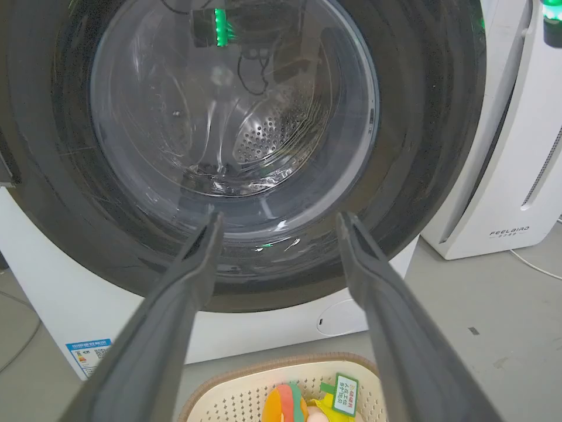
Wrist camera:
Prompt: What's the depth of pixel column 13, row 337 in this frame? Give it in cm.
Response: 61.7 centimetres

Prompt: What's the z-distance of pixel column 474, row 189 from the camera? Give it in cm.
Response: 72.0 centimetres

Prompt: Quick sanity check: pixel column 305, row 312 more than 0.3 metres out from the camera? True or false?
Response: true

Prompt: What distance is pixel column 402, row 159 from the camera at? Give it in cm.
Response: 35.1 centimetres

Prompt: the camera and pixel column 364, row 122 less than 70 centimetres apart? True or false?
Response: true

